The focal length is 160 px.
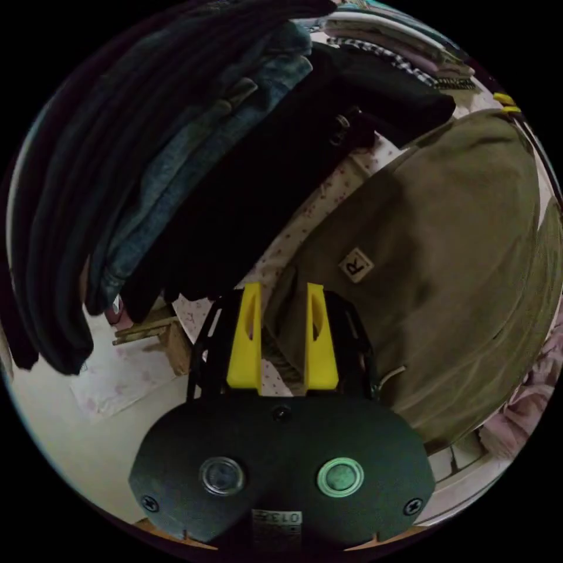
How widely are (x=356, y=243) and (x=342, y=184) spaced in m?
0.105

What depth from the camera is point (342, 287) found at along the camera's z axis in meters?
0.231

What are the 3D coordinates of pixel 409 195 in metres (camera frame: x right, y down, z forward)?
(0.189, -0.136, 0.183)

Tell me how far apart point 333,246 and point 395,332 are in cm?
16.0

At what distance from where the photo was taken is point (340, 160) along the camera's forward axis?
0.220 m

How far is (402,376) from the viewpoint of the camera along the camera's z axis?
19.7cm

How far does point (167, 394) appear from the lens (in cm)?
129.3

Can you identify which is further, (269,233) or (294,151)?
(269,233)

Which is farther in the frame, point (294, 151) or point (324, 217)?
point (324, 217)

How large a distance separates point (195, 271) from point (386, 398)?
371 millimetres

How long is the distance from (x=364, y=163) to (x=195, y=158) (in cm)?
25.2

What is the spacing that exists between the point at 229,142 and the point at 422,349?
1.184 feet

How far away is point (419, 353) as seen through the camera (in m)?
0.189

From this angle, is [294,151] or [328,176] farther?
[328,176]

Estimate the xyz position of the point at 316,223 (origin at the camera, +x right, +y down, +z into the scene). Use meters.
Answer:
(0.054, -0.103, 0.255)

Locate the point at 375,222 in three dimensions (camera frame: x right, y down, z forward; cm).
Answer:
(13.3, -9.2, 20.8)

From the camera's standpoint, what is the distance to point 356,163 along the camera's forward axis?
0.215 metres

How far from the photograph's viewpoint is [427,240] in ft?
0.594

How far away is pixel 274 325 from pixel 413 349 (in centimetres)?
22.7

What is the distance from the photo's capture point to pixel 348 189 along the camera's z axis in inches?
9.00

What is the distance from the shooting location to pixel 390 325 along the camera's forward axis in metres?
0.209
